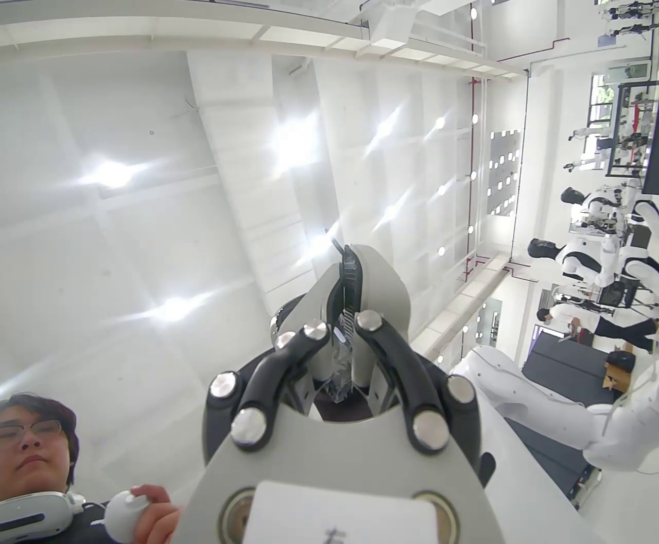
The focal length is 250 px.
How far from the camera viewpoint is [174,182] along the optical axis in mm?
3968

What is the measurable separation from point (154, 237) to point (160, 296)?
3.404ft

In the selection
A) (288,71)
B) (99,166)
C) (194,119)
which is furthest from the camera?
(288,71)

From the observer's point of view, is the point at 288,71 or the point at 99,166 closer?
the point at 99,166

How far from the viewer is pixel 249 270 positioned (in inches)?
195.69

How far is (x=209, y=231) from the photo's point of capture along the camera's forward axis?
14.458 feet

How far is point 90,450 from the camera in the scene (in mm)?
3649

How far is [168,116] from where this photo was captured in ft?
12.282

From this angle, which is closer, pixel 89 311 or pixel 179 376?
pixel 89 311

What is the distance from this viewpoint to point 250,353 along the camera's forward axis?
17.152 ft

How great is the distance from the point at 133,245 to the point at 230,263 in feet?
5.206

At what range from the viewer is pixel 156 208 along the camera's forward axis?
3.877 metres

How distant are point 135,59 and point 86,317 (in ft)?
13.258

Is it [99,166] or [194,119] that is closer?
[99,166]

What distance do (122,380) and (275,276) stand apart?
10.540 feet

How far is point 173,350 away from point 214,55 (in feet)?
16.652

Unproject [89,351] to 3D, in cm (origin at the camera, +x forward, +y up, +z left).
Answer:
(355.1, -142.3, 397.9)

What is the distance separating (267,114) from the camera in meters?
4.343

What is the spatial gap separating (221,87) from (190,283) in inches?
132.77

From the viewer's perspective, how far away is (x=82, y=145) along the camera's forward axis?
3.189 metres

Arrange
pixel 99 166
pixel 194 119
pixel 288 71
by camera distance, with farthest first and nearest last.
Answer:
pixel 288 71 → pixel 194 119 → pixel 99 166

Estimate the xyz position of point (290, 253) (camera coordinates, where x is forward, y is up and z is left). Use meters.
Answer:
(5.128, 0.169, 0.954)

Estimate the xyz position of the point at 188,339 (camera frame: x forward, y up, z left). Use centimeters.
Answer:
(446.5, -146.5, 279.7)
